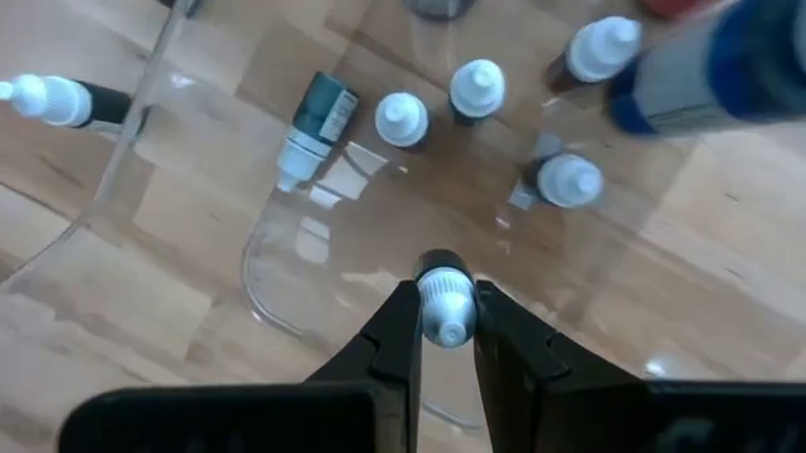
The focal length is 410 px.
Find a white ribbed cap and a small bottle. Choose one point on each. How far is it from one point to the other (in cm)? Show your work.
White ribbed cap: pixel (401, 113), depth ≈ 12.7 cm
Small bottle: pixel (476, 82), depth ≈ 12.7 cm
Offset across the image ≈ 2.6 cm
Depth offset = 12.7 - 12.7 = 0.0 cm
Total distance = √(offset across the image² + depth offset²) = √(2.6² + 0.0²) = 2.6 cm
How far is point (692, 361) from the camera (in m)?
0.181
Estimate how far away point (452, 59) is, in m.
0.170
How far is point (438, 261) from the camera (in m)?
0.118
